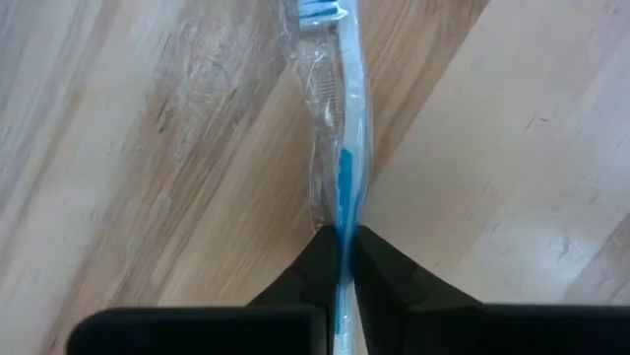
The camera sees the spot at pixel (586, 96) at a depth of 0.092 metres.
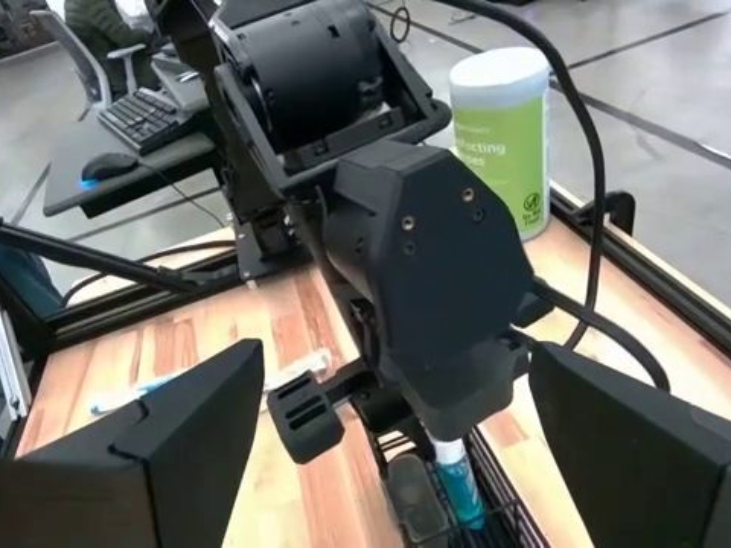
The camera sees the spot at pixel (404, 277) at a depth of 0.169 metres.
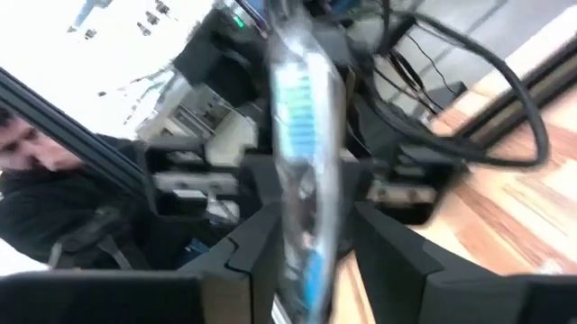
The camera sees the spot at pixel (106, 58) at a depth of 3.536 metres.
